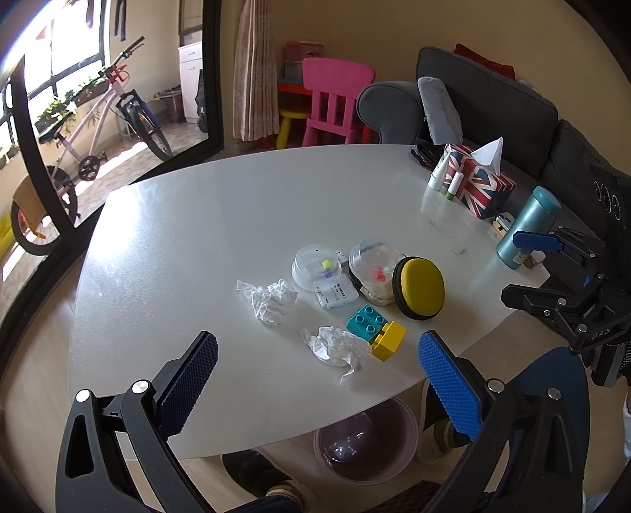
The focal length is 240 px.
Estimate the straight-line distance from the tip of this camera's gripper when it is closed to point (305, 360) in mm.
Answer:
125

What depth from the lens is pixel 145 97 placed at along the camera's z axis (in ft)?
5.034

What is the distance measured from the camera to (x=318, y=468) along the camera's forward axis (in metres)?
0.476

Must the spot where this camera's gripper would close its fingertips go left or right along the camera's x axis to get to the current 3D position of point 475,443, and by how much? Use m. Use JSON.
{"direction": "right", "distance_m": 0.043}

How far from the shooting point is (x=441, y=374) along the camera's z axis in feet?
0.279

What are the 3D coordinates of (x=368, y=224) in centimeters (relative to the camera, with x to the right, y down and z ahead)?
(8.0, -6.9, 37.9)

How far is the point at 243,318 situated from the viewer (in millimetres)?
261

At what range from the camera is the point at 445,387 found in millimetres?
79

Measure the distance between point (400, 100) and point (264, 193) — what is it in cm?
57.1

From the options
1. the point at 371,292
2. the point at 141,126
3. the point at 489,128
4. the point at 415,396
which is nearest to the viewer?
the point at 371,292

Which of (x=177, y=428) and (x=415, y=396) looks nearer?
(x=177, y=428)

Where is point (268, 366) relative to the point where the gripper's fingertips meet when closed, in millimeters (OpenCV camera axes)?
(-51, 67, 100)

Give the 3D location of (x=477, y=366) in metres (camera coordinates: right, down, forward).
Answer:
(0.572, 0.353, 0.680)

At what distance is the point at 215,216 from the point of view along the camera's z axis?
36.2cm

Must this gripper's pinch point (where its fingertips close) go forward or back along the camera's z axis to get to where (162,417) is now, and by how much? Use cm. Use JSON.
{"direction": "back", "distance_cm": 7.3}

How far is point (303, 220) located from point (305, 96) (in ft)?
4.517

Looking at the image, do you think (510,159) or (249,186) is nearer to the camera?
(249,186)

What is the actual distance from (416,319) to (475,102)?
1.152m

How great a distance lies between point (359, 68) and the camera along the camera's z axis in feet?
2.646

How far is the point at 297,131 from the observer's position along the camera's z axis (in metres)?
1.392

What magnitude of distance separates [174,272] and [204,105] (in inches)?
54.33

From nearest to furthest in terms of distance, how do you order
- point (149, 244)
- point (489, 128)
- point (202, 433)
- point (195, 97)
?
point (202, 433) < point (149, 244) < point (489, 128) < point (195, 97)

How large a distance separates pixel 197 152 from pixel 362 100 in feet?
3.573

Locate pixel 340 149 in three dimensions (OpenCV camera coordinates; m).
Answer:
(0.055, -0.295, 0.554)

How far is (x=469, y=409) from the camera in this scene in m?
0.061

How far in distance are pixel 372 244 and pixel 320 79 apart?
42.71 inches

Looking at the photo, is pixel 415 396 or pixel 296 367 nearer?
pixel 296 367
